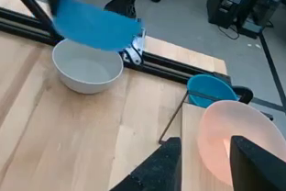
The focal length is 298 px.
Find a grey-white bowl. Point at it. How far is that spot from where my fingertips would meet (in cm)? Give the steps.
Where the fingertips would meet: at (203, 148), depth ≈ 10.9 cm
Grey-white bowl: at (88, 66), depth ≈ 79.6 cm
Ahead = object depth - fingertip depth = 79.6 - 10.9 = 68.7 cm
Right of the fingertips ≈ -24.3 cm
Down from the fingertips ≈ -10.2 cm
Straight-line distance = sqrt(ahead^2 + right^2 + down^2) = sqrt(68.7^2 + (-24.3)^2 + (-10.2)^2) = 73.6 cm
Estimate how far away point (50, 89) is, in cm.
70.2
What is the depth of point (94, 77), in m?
0.779
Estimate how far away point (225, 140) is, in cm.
58.9
